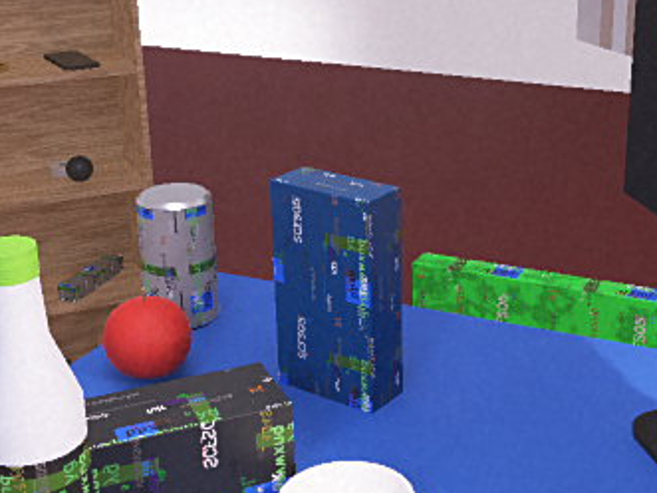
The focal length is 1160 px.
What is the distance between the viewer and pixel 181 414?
794 mm

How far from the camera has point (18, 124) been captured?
2.58m

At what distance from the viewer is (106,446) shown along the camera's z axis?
76.0 cm

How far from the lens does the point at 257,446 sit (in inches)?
31.57

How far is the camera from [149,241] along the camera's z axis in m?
1.04
